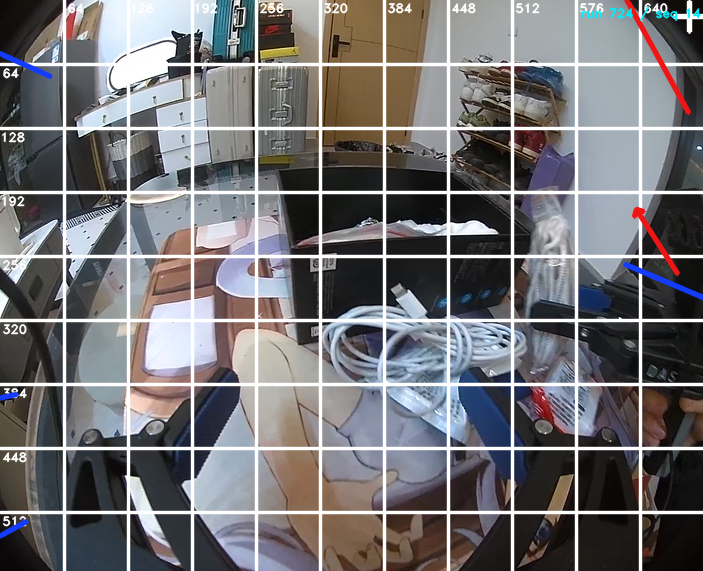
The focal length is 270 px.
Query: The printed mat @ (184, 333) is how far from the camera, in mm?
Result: about 163 millimeters
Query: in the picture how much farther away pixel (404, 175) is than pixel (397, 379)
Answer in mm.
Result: about 85 millimeters
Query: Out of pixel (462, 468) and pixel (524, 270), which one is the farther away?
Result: pixel (524, 270)
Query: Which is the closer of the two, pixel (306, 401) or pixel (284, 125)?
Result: pixel (306, 401)
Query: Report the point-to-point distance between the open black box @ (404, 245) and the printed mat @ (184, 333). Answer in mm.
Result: about 155 millimeters
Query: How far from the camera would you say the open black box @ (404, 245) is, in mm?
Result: about 133 millimeters
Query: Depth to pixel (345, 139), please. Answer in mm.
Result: about 2158 millimeters
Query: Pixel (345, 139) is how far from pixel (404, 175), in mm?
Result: about 2311 millimeters
